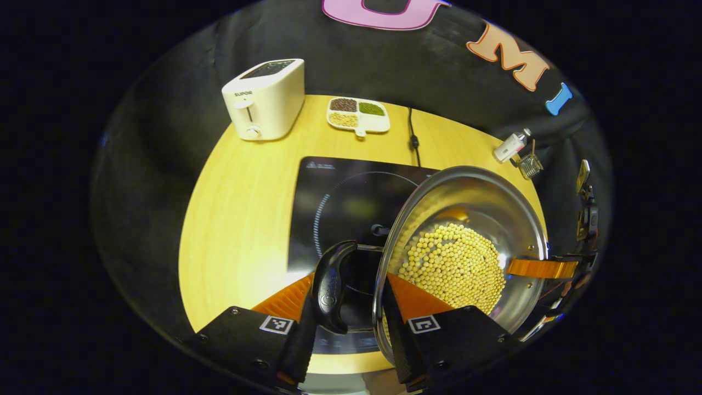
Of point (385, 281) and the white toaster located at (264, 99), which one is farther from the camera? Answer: The farther one is the white toaster located at (264, 99).
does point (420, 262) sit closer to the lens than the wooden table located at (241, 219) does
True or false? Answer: true
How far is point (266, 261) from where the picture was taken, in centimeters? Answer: Around 22.9 centimeters.
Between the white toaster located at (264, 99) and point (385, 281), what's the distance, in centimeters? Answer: About 33.8 centimeters, straight-line.
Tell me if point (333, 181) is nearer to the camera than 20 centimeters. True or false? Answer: false
